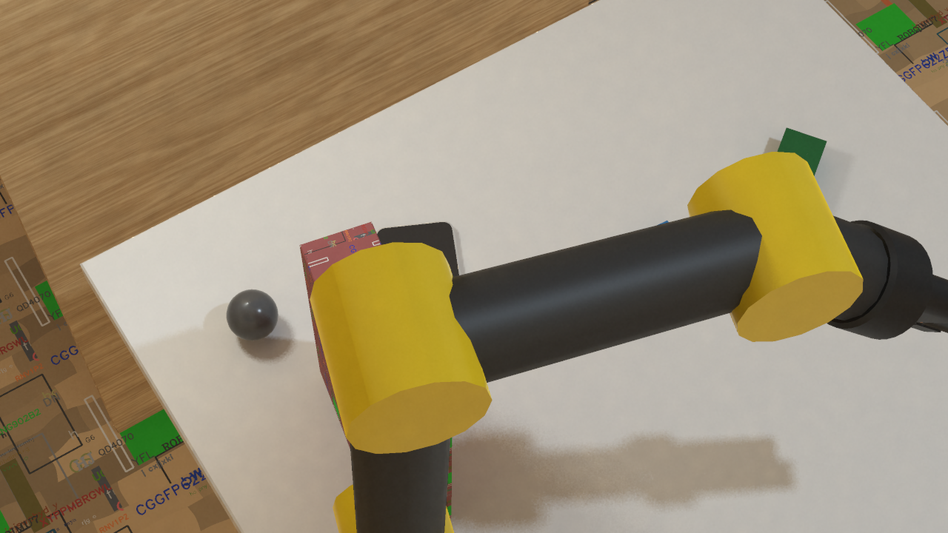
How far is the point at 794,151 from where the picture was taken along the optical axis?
1.412 metres

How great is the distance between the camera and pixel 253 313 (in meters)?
1.293

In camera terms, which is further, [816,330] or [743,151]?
[743,151]

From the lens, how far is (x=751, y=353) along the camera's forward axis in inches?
52.33

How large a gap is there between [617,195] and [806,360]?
0.772ft

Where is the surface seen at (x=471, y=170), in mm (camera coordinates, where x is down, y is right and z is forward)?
(-91, -2, 1423)

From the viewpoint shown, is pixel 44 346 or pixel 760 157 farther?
pixel 44 346

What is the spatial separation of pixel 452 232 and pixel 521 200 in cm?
7.7

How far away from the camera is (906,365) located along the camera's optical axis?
1.326m

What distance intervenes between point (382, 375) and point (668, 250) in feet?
0.624

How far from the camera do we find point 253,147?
184.2 cm

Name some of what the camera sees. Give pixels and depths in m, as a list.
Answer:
- ball [252,314]: 1.293 m

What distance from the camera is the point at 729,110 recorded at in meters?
1.464

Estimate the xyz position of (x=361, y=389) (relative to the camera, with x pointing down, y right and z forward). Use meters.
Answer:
(0.063, -0.058, 0.766)

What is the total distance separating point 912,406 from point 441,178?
0.474 m

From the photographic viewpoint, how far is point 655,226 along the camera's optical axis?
2.866ft

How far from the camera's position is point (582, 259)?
0.833 metres

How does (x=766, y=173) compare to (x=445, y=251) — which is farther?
(x=445, y=251)
